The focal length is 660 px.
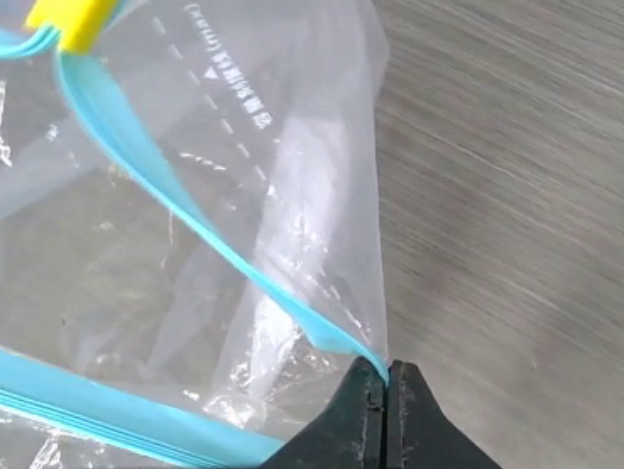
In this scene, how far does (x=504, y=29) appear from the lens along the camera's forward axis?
37.3 cm

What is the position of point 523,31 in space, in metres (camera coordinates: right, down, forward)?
(0.119, -0.114, 0.370)

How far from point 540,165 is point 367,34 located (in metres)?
0.129

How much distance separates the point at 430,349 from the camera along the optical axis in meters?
0.350

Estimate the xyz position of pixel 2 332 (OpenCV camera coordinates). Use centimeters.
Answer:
(-19.8, 6.5, 45.1)

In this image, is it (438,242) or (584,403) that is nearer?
(584,403)

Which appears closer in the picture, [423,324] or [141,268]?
[423,324]

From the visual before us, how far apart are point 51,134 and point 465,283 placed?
0.290 m

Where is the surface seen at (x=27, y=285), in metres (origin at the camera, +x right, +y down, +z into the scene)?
(-0.181, 0.034, 0.451)

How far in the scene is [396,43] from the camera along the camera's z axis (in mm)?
393

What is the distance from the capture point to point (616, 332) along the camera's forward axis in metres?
0.321

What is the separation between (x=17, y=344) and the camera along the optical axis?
0.448 m

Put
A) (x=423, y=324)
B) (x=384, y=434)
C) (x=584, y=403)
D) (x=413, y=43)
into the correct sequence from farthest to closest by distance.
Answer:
(x=413, y=43), (x=423, y=324), (x=584, y=403), (x=384, y=434)

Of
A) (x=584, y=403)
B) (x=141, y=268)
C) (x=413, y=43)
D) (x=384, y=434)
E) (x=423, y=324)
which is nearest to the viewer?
(x=384, y=434)

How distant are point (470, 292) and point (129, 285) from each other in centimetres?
21.4

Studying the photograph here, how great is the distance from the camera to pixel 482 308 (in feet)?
1.134

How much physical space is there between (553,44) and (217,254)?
0.230 metres

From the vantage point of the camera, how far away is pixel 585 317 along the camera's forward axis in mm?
328

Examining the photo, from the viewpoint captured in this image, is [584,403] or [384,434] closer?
[384,434]

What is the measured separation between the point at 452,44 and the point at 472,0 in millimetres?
28

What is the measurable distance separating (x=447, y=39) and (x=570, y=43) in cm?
6.9

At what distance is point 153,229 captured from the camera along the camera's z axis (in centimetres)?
43.2

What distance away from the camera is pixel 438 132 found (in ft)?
1.226
